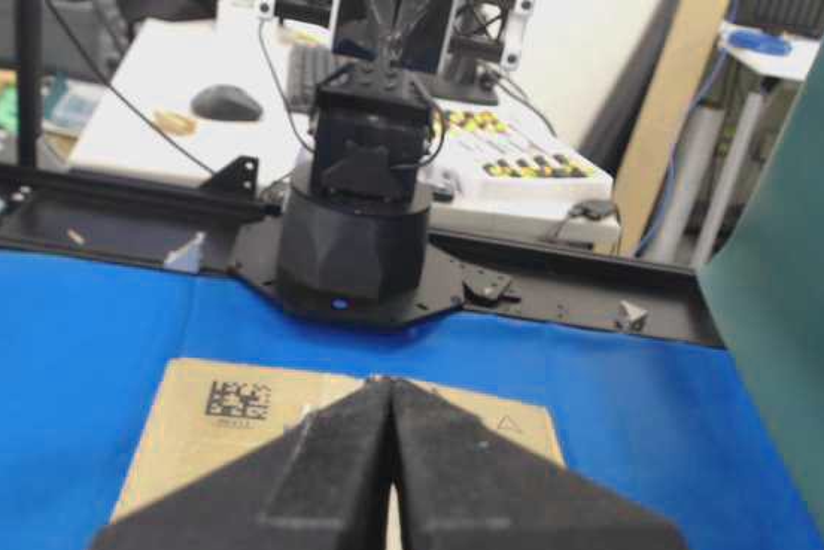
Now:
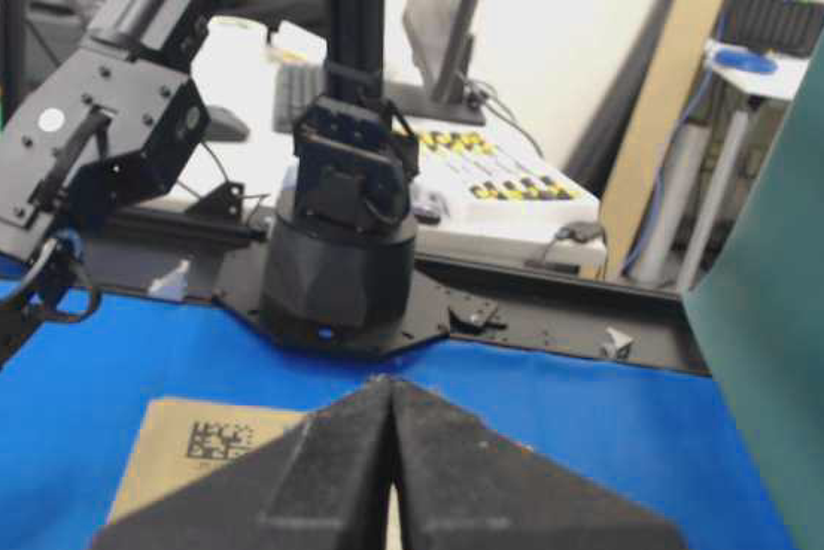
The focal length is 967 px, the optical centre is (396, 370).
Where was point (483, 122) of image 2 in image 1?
[496, 102]
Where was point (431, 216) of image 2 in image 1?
[444, 193]
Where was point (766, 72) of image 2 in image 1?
[780, 53]
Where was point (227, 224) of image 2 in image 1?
[241, 199]
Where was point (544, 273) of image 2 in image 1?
[557, 248]
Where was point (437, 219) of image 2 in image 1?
[450, 196]
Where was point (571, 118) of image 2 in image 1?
[584, 101]
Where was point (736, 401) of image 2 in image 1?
[751, 373]
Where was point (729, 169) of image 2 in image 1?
[743, 151]
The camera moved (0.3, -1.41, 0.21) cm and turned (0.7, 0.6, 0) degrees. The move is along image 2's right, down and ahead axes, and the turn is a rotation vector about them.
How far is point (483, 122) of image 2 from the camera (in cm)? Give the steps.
In image 1: (496, 102)
Lens distortion: small
With the camera's turn undone = (496, 102) rotated by (-0.7, -0.6, 0) degrees = (485, 115)
Disparity in y = 115 - 122 = -7 px, too small to triangulate
Depth by eye ~ 158.7 cm
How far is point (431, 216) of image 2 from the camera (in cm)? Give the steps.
In image 1: (444, 193)
Lens distortion: small
With the camera's turn undone = (444, 193) rotated by (-0.7, -0.6, 0) degrees = (434, 205)
Disparity in y = 205 - 216 = -11 px
Pixels from centre = 205 - 370 = -165 px
Depth = (focal length * move down - pixels from centre * move ahead) / disparity = (967 * (-1.41) - (-165) * 0.21) / (-11) = (-1363.47 - (-34.65)) / (-11) = -1328.82 / (-11) = 120.8 cm
